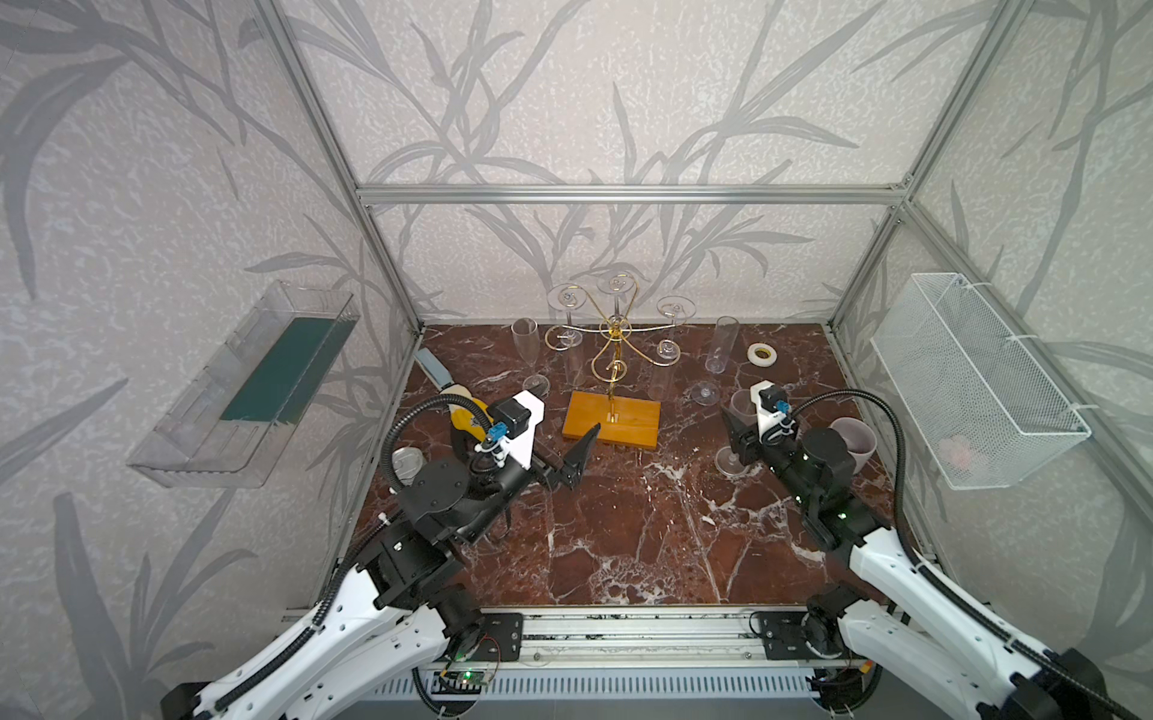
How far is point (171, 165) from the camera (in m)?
0.58
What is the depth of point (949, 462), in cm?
74.6
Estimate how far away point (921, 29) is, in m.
0.76
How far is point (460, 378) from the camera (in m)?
1.11
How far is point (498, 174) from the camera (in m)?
0.95
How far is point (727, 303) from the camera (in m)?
1.25
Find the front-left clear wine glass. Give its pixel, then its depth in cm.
(526, 330), 94.2 cm
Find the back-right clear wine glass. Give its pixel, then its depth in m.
(676, 309), 0.802 m
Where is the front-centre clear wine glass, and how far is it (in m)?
(725, 328), 0.915 m
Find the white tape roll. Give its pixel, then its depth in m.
(760, 354), 1.159 m
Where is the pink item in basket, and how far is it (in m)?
(959, 456), 0.742 m
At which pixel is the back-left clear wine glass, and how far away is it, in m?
(567, 298), 0.801 m
